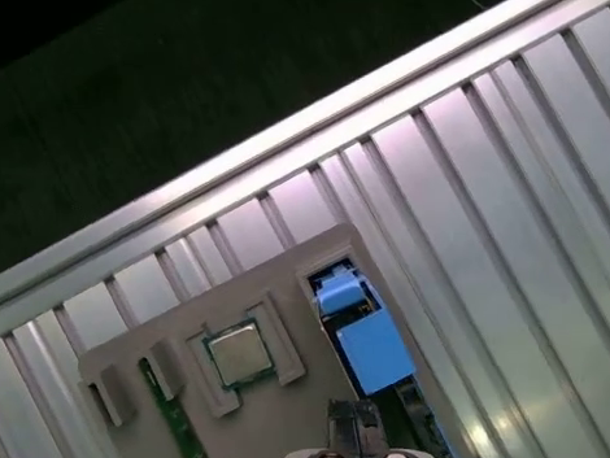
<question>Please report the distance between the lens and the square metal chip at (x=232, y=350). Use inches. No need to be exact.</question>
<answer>I'd say 13 inches.</answer>
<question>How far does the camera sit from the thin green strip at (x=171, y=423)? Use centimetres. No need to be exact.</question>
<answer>Depth: 32 centimetres.</answer>
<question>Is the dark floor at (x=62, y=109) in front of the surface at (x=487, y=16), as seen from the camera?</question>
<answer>No</answer>
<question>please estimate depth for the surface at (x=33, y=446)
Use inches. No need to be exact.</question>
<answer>I'd estimate 14 inches.</answer>
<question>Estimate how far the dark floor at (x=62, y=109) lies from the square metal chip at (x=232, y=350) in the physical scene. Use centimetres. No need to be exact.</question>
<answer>That's roughly 105 centimetres.</answer>
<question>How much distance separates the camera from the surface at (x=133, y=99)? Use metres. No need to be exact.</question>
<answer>1.17 metres.</answer>
